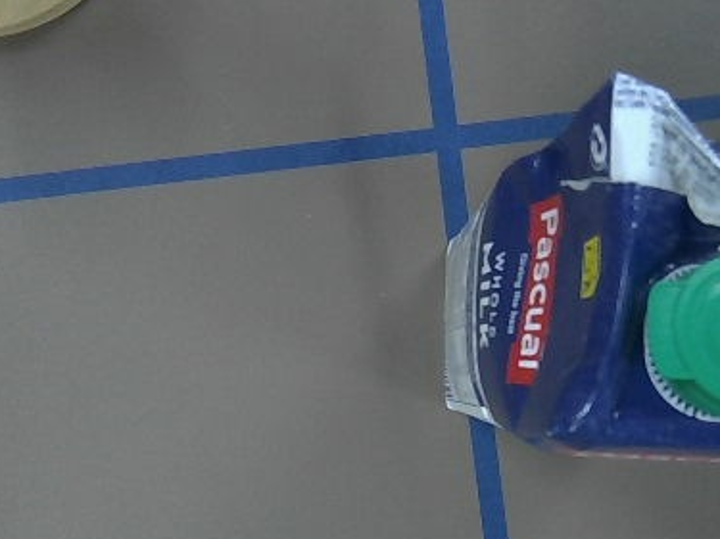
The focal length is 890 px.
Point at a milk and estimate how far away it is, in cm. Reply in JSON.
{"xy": [694, 327], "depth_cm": 16.8}
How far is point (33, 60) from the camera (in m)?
0.368
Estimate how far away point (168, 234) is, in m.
0.366
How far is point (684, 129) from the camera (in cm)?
16.5
